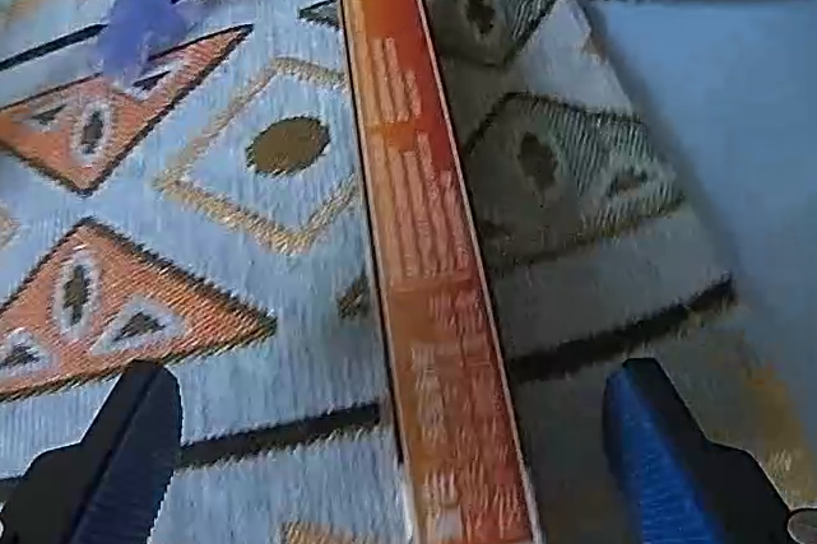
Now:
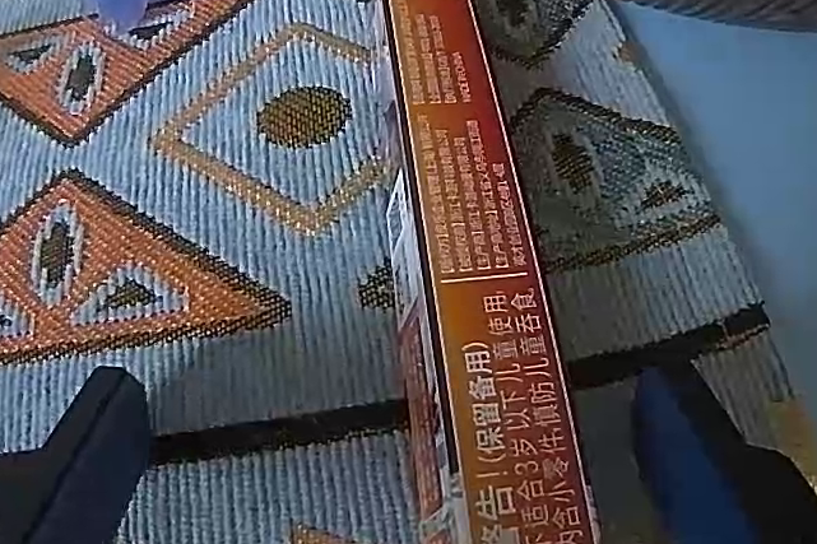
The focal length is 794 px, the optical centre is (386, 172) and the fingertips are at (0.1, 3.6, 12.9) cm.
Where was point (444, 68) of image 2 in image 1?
[397, 87]
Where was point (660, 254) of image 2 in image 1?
[626, 240]
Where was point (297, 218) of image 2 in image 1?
[283, 241]
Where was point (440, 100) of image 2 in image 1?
[393, 118]
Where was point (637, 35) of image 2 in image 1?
[604, 27]
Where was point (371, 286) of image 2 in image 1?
[350, 297]
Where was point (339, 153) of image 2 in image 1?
[320, 176]
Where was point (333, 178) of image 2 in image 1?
[315, 201]
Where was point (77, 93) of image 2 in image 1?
[89, 147]
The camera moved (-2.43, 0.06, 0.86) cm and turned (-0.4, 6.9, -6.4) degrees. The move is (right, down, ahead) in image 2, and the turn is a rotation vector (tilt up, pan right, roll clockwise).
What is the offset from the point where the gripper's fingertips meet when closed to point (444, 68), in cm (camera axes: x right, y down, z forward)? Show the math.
In image 1: (397, 87)
Lens distortion: small
Without the rotation = (397, 87) rotated by (0.4, -6.9, 6.4) degrees = (311, 77)
Parallax in x = 311 - 444 = -133 px
Pixels from centre = 311 - 386 = -75 px
Depth = (focal length · move right - pixels from centre · move ahead) / parallax = (794 · (-2.43) - (-75) · 0.86) / (-133) = (-1929.42 - (-64.5)) / (-133) = -1864.92 / (-133) = 14.0 cm
Right of the camera = (x - centre x) · depth / focal length = (444 - 386) · 14.0 / 794 = 1.0 cm
Down from the camera = (y - centre y) · depth / focal length = (68 - 172) · 14.0 / 794 = -1.8 cm
Offset = (right, down, depth) - fingertips = (1.0, -1.8, 14.0) - (0.1, 3.6, 12.9) = (0.9, -5.4, 1.1) cm
Would the fingertips close on that exact spot? no
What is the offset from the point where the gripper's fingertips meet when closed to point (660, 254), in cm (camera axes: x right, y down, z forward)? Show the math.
In image 1: (626, 240)
Lens distortion: small
Without the rotation = (626, 240) rotated by (0.4, -6.9, 6.4) degrees = (516, 253)
Parallax in x = 516 - 660 = -144 px
Pixels from centre = 516 - 386 = 130 px
Depth = (focal length · move right - pixels from centre · move ahead) / parallax = (794 · (-2.43) - 130 · 0.86) / (-144) = (-1929.42 - 111.8) / (-144) = -2041.22 / (-144) = 14.2 cm
Right of the camera ≈ 5.1 cm
Down from the camera ≈ 1.5 cm
Offset = (right, down, depth) - fingertips = (5.1, 1.5, 14.2) - (0.1, 3.6, 12.9) = (5.0, -2.1, 1.3) cm
Would the fingertips close on that exact spot? no
